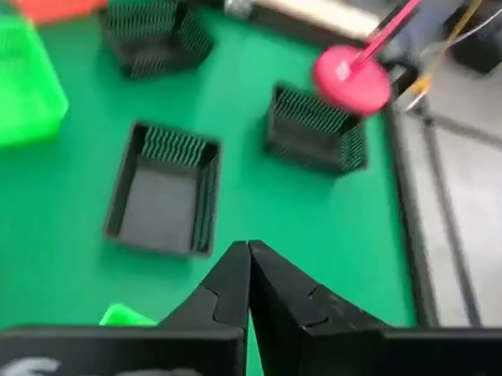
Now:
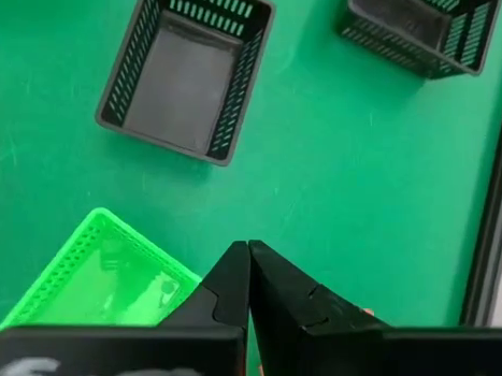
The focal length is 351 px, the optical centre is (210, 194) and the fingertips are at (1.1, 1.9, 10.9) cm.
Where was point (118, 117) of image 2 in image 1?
[115, 233]
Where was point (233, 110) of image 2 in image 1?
[206, 214]
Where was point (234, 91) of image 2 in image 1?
[202, 203]
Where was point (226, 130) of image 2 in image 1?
[203, 230]
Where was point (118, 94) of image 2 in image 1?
[115, 215]
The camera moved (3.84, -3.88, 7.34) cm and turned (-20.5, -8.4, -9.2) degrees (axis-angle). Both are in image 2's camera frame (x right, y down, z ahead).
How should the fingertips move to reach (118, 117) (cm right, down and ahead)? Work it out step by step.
Match in image 1: (115, 233)
Lens distortion: small
Corrected for the turn = (115, 233) rotated by (20.5, 8.4, 9.2) degrees = (172, 95)
Disparity in x = 172 - 118 = 54 px
Pixels from centre = 172 - 210 = -38 px
Depth = (focal length * move right - pixels from centre * move ahead) / disparity = (351 * 3.84 - (-38) * 7.34) / 54 = (1347.84 - (-278.92)) / 54 = 1626.76 / 54 = 30.1 cm
Right of the camera = (x - centre x) * depth / focal length = (118 - 210) * 30.1 / 351 = -7.9 cm
Down from the camera = (y - centre y) * depth / focal length = (117 - 194) * 30.1 / 351 = -6.6 cm
From the fingertips = (right, down, depth) - fingertips = (-7.9, -6.6, 30.1) - (1.1, 1.9, 10.9) = (-9.0, -8.5, 19.2) cm
Between the fingers? no
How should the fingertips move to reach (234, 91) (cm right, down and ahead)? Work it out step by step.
Match in image 1: (202, 203)
Lens distortion: small
Corrected for the turn = (202, 203) rotated by (20.5, 8.4, 9.2) degrees = (264, 76)
Disparity in x = 264 - 234 = 30 px
Pixels from centre = 264 - 210 = 54 px
Depth = (focal length * move right - pixels from centre * move ahead) / disparity = (351 * 3.84 - 54 * 7.34) / 30 = (1347.84 - 396.36) / 30 = 951.48 / 30 = 31.7 cm
Right of the camera = (x - centre x) * depth / focal length = (234 - 210) * 31.7 / 351 = 2.2 cm
Down from the camera = (y - centre y) * depth / focal length = (91 - 194) * 31.7 / 351 = -9.3 cm
From the fingertips = (right, down, depth) - fingertips = (2.2, -9.3, 31.7) - (1.1, 1.9, 10.9) = (1.1, -11.2, 20.8) cm
Between the fingers? no
